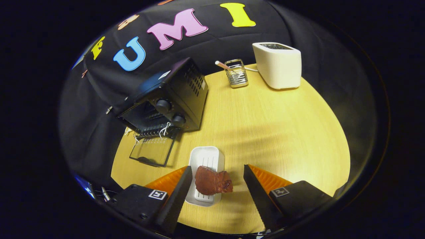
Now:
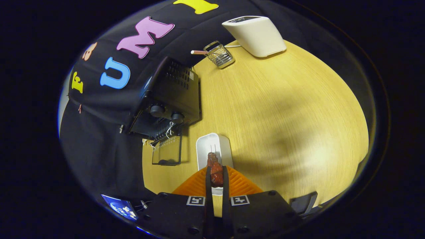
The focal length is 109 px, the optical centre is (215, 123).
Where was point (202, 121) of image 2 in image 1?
[200, 132]
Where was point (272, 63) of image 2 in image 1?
[282, 97]
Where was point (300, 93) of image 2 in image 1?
[300, 129]
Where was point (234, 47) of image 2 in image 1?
[251, 71]
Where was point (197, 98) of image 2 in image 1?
[201, 108]
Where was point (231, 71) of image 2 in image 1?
[242, 93]
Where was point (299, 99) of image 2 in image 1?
[297, 135]
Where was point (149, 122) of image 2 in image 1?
[141, 114]
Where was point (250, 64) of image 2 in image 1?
[262, 92]
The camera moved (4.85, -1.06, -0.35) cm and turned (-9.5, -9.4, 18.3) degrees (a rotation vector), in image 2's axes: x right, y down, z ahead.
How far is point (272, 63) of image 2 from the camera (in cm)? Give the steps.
Same point in image 1: (282, 97)
Lens distortion: too large to triangulate
Depth: about 24.1 cm
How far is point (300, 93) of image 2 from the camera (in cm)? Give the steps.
Same point in image 1: (300, 129)
Lens distortion: too large to triangulate
Depth: about 17.9 cm
